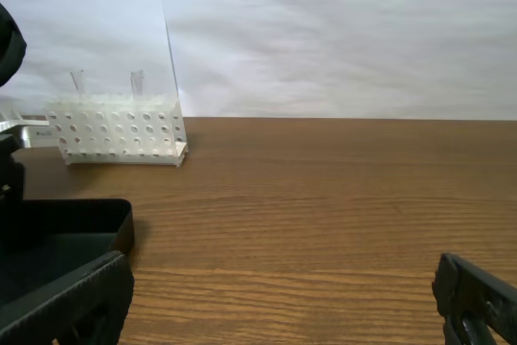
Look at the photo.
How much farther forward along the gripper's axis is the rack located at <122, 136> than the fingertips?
around 34.6 centimetres
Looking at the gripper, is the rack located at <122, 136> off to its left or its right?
left
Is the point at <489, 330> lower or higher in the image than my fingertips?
lower
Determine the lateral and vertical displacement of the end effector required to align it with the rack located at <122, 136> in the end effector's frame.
left: 23.7 centimetres, then down: 9.0 centimetres
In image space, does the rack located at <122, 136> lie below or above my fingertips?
above
